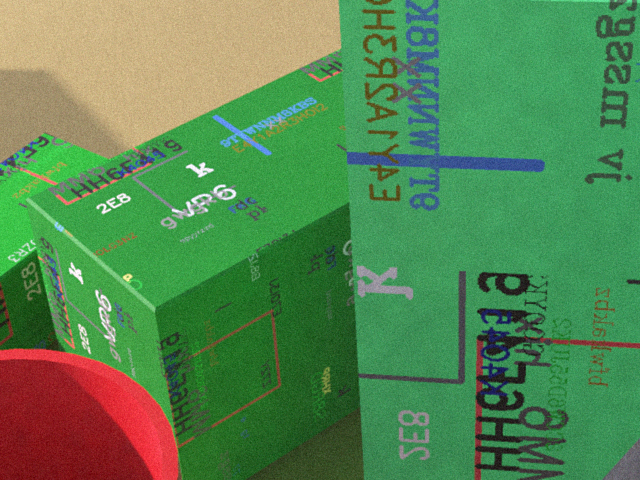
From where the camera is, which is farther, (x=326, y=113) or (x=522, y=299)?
(x=326, y=113)

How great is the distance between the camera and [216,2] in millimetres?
635

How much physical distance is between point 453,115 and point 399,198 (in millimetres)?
19

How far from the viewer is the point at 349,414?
435 millimetres

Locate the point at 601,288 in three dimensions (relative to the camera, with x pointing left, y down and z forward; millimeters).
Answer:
(-48, 8, 247)

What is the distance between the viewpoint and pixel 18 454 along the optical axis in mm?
320

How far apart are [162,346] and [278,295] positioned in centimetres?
3.7

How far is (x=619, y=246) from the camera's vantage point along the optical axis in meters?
0.241

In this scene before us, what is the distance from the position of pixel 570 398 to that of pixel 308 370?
0.508 ft

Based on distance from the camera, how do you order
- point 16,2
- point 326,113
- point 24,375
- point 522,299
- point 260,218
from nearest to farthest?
point 522,299
point 24,375
point 260,218
point 326,113
point 16,2

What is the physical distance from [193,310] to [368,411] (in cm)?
10.4

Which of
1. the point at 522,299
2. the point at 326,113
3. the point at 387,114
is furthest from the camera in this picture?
the point at 326,113

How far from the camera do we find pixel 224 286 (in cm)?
37.2

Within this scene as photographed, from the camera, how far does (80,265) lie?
0.388m

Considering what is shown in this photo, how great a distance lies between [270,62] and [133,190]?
206 millimetres

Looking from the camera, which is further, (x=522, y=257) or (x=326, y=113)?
(x=326, y=113)

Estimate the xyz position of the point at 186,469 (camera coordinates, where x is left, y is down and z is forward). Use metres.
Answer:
(0.036, 0.063, 0.397)

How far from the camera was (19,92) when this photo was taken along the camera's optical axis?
58.7cm

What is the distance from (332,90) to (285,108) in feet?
0.053

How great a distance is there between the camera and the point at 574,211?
0.781 feet

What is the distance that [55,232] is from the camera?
392mm

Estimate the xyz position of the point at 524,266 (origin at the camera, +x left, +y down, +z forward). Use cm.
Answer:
(-3.5, 0.4, 24.7)

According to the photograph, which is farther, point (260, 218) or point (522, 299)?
point (260, 218)
